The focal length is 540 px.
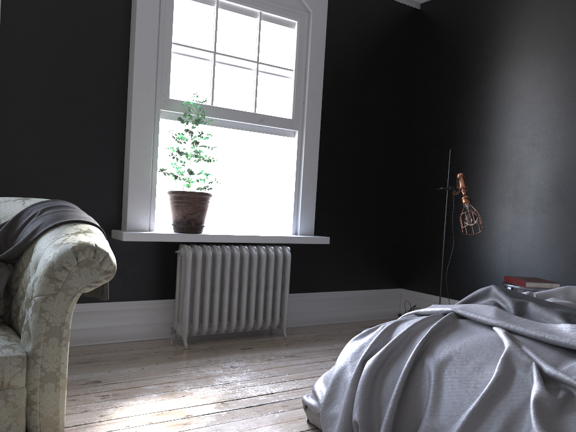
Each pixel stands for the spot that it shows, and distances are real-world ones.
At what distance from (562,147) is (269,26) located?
278 cm

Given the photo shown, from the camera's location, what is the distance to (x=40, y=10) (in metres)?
3.97

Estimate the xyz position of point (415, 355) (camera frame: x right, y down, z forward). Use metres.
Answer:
(0.56, 0.61, 2.37)

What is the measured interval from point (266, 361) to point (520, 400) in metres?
2.36

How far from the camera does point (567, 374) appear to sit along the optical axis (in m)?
2.00

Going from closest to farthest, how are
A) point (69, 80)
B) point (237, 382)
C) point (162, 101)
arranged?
point (237, 382), point (69, 80), point (162, 101)

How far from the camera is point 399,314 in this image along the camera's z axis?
6.09m

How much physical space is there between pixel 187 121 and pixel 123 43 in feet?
2.59

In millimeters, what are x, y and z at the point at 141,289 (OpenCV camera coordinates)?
(-1215, 608, 4478)

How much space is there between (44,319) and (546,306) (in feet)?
7.91

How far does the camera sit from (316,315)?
547cm

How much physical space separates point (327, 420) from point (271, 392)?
99 cm

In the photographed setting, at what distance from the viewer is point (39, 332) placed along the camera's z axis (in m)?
2.50

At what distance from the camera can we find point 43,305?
2509mm

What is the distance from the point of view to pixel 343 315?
567 centimetres

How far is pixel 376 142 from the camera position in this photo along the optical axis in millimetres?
5871

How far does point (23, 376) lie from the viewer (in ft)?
8.09

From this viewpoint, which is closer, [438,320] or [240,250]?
[438,320]

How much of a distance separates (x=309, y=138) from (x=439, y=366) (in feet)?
10.7

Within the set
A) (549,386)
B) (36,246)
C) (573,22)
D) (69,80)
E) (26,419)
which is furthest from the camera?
(573,22)

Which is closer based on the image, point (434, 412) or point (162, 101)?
point (434, 412)

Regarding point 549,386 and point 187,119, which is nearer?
point 549,386

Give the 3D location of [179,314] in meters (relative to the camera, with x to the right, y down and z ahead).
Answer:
(-0.88, 0.80, 4.38)
